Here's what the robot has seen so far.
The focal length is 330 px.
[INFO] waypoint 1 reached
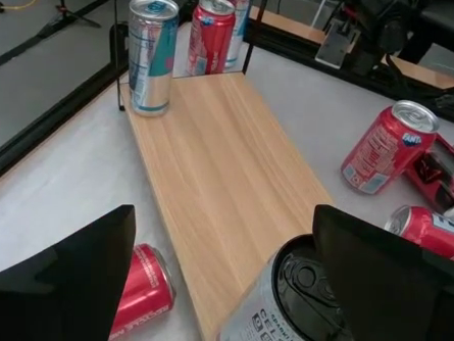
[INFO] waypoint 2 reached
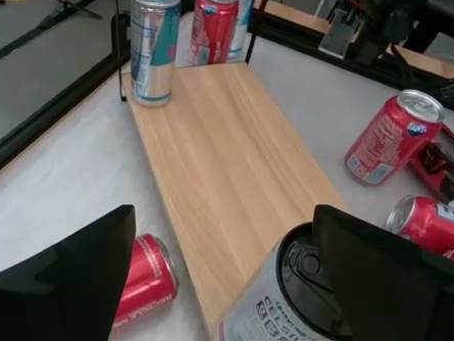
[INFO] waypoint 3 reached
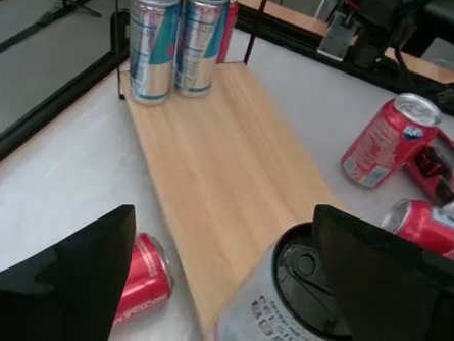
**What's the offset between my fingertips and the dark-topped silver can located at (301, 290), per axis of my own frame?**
38 millimeters right; 46 millimeters down; 19 millimeters forward

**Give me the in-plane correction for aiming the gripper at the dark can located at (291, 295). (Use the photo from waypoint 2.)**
32 millimeters right; 47 millimeters down

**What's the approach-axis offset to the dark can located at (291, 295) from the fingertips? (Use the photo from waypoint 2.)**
16 millimeters

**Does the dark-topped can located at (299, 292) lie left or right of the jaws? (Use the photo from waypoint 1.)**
right

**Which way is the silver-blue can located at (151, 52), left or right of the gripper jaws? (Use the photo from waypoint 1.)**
left

